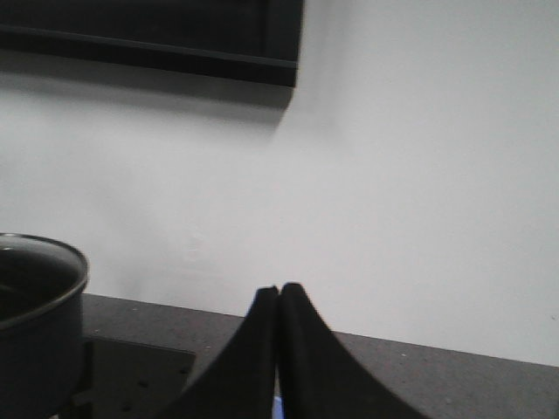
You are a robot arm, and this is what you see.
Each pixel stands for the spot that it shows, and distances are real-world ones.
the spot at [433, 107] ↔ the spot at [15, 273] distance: 470 mm
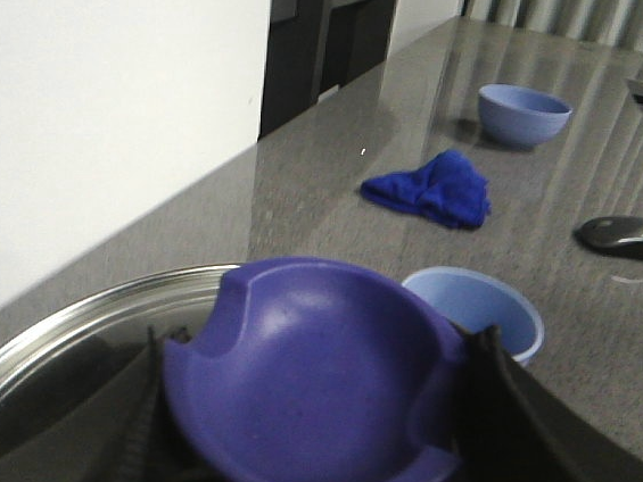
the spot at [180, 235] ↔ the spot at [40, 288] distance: 135 mm
